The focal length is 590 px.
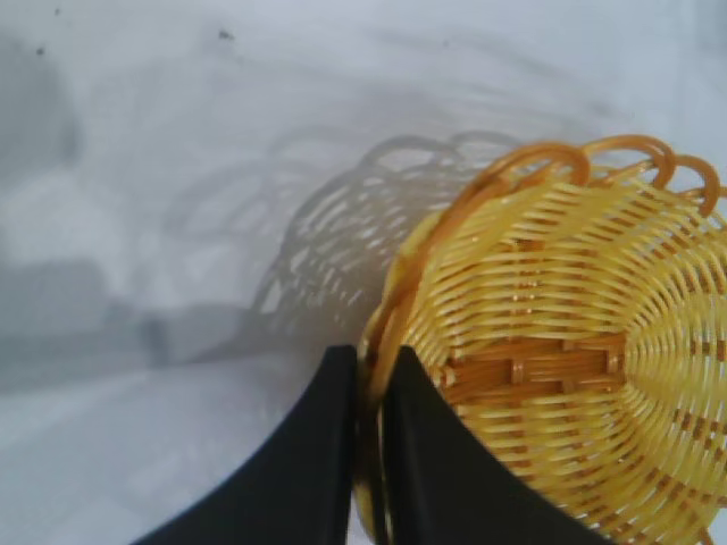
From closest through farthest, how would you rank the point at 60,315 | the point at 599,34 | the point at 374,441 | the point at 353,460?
the point at 353,460
the point at 374,441
the point at 60,315
the point at 599,34

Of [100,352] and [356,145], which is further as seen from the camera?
[356,145]

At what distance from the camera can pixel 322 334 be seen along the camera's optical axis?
16.3cm

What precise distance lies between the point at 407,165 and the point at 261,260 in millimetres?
54

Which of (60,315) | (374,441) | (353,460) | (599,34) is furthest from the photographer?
(599,34)

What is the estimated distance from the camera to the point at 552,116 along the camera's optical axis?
0.21 metres

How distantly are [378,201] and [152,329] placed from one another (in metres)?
0.07

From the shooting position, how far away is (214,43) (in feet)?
0.46

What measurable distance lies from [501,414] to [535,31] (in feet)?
0.42

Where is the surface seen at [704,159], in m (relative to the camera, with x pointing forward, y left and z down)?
(0.271, -0.153, -0.045)

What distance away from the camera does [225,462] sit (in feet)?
0.49

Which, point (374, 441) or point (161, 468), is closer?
point (374, 441)

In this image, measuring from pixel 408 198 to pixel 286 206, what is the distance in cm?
4.0

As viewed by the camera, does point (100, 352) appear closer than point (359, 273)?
Yes

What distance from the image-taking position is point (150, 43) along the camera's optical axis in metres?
0.13

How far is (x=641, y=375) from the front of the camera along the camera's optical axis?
7.14 inches

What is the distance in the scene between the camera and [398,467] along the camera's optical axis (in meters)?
0.08

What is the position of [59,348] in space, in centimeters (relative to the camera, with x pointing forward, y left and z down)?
(12.6, 6.6, 1.9)

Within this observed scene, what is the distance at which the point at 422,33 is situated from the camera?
0.573 ft

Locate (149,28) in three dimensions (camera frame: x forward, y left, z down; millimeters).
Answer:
(132, 49, -51)

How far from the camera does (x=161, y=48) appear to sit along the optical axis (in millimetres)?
134

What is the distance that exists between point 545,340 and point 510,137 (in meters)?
0.07

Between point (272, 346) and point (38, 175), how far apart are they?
67 mm
